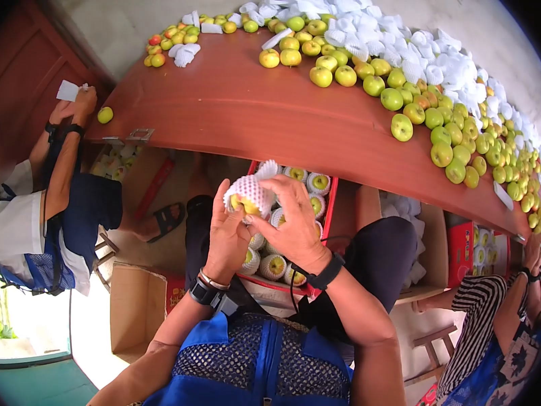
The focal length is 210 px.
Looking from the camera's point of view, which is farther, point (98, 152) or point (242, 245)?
point (98, 152)

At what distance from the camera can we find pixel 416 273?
1.998 feet

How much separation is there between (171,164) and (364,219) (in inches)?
33.79

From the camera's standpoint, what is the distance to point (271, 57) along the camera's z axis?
513 millimetres

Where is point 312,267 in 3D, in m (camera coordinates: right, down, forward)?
(0.061, 0.092, 0.282)

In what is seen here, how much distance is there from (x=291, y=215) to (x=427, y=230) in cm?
66.6

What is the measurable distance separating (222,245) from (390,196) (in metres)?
0.691

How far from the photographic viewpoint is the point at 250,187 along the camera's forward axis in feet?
1.012

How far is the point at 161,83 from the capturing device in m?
0.585

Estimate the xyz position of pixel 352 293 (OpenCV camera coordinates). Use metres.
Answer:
(0.121, 0.131, 0.267)

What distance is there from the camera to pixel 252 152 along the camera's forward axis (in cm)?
46.1

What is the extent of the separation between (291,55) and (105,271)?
4.092ft

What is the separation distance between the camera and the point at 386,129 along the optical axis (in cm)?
45.7

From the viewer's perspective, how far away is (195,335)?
0.807ft

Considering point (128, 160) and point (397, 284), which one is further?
point (128, 160)

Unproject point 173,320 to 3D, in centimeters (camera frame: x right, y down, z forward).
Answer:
(-15.8, 19.4, 27.6)

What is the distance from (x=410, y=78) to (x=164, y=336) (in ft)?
2.855

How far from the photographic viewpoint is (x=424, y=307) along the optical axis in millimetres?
611

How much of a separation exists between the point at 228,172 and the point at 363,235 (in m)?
0.683

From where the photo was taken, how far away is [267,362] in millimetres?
203
